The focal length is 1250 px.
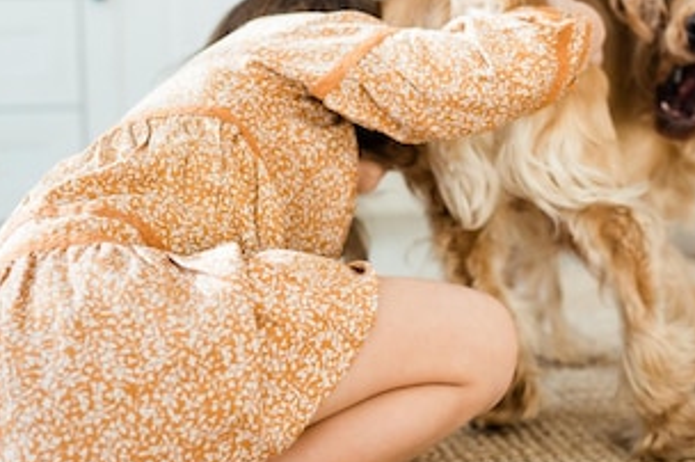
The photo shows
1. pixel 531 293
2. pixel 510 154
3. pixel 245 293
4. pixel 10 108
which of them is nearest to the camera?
pixel 245 293

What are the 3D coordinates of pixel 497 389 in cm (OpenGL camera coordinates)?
(13, -14, -111)

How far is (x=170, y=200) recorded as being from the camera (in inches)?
41.2

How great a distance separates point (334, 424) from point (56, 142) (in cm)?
179

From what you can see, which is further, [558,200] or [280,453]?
[558,200]

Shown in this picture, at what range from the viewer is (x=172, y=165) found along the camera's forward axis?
1050 mm

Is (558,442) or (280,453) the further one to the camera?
(558,442)

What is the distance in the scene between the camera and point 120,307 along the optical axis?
0.91 meters

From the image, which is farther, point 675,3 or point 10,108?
point 10,108

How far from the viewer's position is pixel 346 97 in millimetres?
1075

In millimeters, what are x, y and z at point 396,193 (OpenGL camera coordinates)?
(126, 97, -3176)

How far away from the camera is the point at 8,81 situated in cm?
265

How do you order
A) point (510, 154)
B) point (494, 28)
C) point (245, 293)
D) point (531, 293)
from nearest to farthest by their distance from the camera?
point (245, 293) → point (494, 28) → point (510, 154) → point (531, 293)

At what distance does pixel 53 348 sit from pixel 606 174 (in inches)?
26.3

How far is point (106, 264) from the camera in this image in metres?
0.94

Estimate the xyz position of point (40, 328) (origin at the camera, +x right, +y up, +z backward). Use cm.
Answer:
(-22, -7, -92)

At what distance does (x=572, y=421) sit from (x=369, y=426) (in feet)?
1.84

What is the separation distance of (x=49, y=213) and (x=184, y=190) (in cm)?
11

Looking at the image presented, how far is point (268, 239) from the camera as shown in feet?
3.59

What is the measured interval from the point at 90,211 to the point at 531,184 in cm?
51

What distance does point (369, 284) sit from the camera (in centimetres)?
102

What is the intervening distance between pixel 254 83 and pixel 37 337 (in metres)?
0.31

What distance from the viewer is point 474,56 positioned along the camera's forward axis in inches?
42.2
